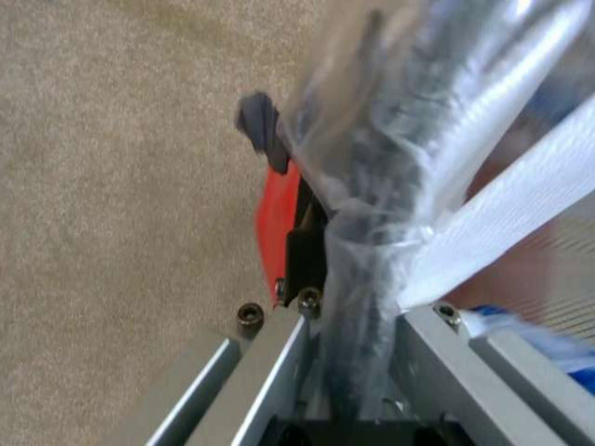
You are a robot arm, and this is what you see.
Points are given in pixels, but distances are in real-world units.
Euclidean the spot at [495, 393]–the spot at [201, 225]: 40.5 cm
viewer distance to the spot at [495, 393]: 6.5 cm
the spot at [265, 367] or the spot at [201, 225] farther away: the spot at [201, 225]
depth at the spot at [344, 355]: 9.1 cm
the spot at [63, 355] camera depth: 35.1 cm
measured distance the spot at [344, 355] to the spot at [251, 56]: 47.6 cm
line length the spot at [20, 408] to the spot at [63, 355]: 5.3 cm
